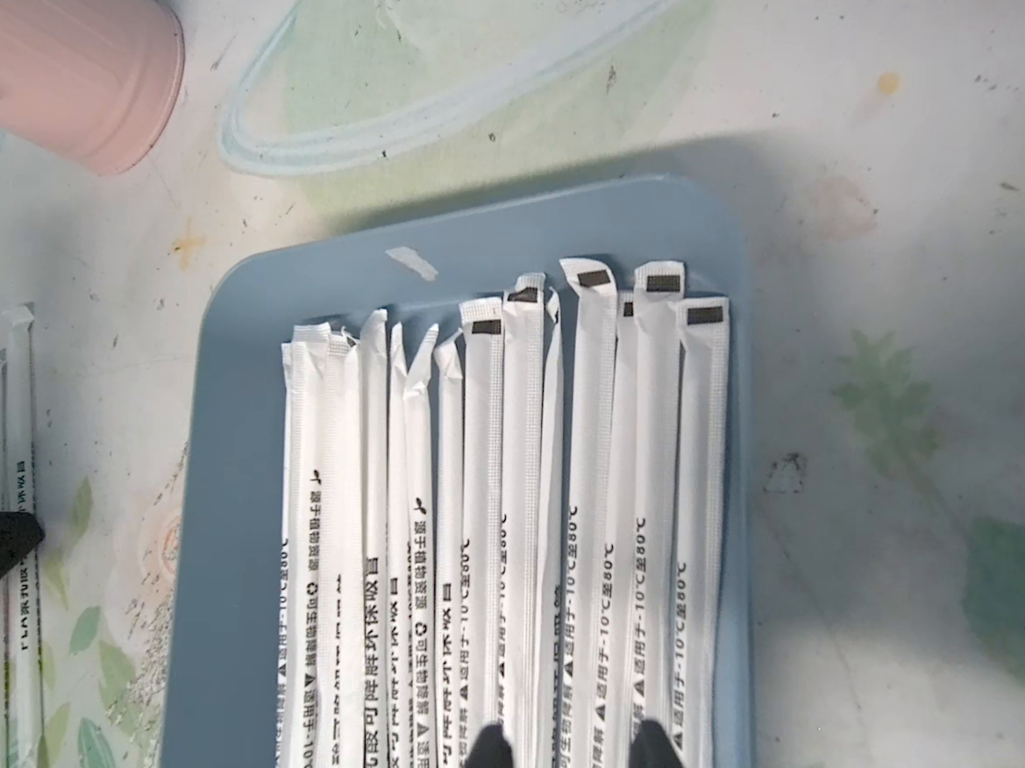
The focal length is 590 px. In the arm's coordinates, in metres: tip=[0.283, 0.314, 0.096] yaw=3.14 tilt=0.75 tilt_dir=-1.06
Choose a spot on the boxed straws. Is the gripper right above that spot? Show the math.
Boxed straws: at (524, 500)
Going straight down, the gripper lands at: (672, 650)
Gap right in the image ~ -0.044 m
Gap up in the image ~ 0.039 m
Image right, in the arm's axes = (cos(yaw), sin(yaw)) = (cos(3.14), sin(3.14)) = (-1.000, 0.002)
Image up, in the arm's axes = (-sin(yaw), cos(yaw)) = (-0.002, -1.000)
Move = gap right * image right + gap up * image up = -0.044 * (-1.000, 0.002) + 0.039 * (-0.002, -1.000) = (0.044, -0.039) m
New position = tip + move = (0.283, 0.314) + (0.044, -0.039) = (0.327, 0.275) m
Distance to move = sqrt(0.044**2 + (-0.039)**2) = 0.059 m
Lined up (within 0.02 m)? 0.059 >= 0.02, so no
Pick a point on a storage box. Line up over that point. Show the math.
Storage box: at (242, 429)
Going straight down, the gripper lands at: (672, 650)
Gap right in the image ~ -0.151 m
Gap up in the image ~ 0.063 m
Image right, in the arm's axes = (cos(yaw), sin(yaw)) = (cos(3.14), sin(3.14)) = (-1.000, 0.002)
Image up, in the arm's axes = (-sin(yaw), cos(yaw)) = (-0.002, -1.000)
Move = gap right * image right + gap up * image up = -0.151 * (-1.000, 0.002) + 0.063 * (-0.002, -1.000) = (0.151, -0.063) m
New position = tip + move = (0.283, 0.314) + (0.151, -0.063) = (0.434, 0.251) m
Distance to move = sqrt(0.151**2 + (-0.063)**2) = 0.164 m
Lined up to begin with (within 0.02 m)? 0.164 >= 0.02, so no
